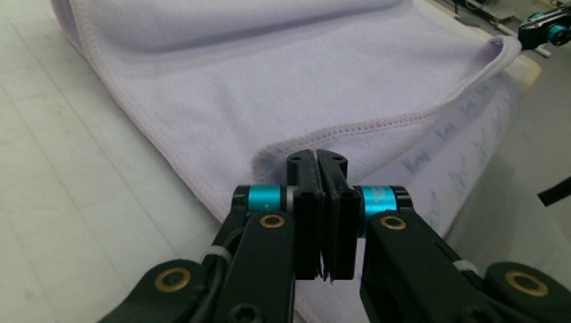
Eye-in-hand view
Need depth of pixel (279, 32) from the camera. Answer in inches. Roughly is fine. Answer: 9
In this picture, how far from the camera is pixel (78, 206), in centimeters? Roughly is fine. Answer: 12
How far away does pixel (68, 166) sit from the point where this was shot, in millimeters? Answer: 127
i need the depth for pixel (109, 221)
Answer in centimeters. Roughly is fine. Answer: 12
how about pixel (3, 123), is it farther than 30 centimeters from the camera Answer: No.
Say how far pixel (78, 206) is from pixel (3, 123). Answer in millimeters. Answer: 58
